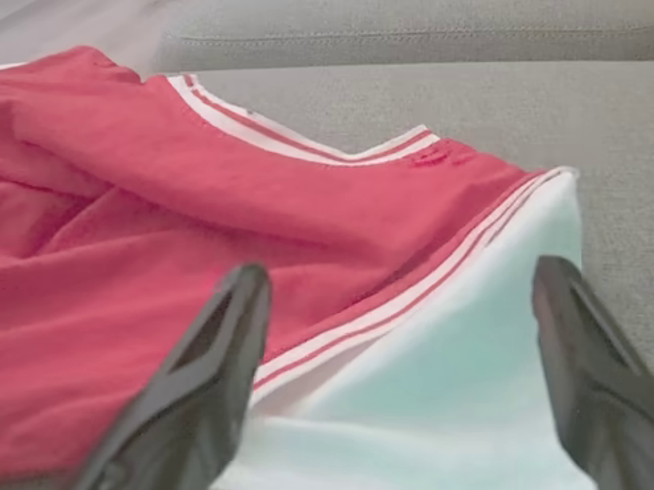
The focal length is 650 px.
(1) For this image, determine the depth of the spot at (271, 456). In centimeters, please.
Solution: Approximately 16.9 cm.
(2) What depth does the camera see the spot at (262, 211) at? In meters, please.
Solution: Estimated at 0.240 m.
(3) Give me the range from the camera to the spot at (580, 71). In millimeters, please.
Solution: Looks like 396 mm.
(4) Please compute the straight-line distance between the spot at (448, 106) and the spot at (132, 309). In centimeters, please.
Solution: The distance is about 21.0 cm.
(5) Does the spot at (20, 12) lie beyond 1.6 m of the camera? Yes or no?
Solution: yes
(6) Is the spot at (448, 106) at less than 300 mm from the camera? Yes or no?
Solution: no
